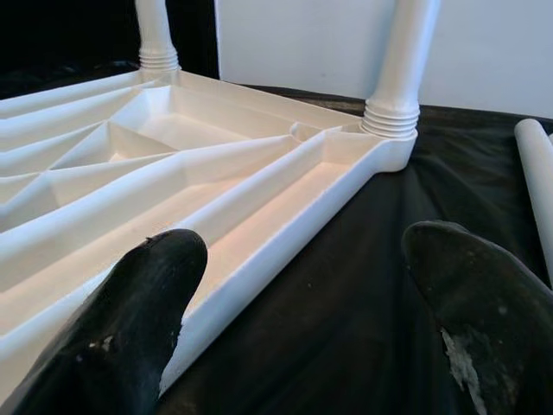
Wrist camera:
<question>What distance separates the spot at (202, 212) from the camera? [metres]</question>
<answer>0.198 m.</answer>
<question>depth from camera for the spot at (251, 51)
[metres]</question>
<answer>0.504 m.</answer>
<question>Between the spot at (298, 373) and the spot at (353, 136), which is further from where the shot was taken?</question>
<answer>The spot at (353, 136).</answer>
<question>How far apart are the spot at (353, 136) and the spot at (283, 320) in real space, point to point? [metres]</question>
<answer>0.168 m.</answer>
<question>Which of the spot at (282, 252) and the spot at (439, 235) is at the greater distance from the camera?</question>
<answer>The spot at (282, 252).</answer>
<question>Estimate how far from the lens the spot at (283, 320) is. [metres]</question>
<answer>0.166 m.</answer>
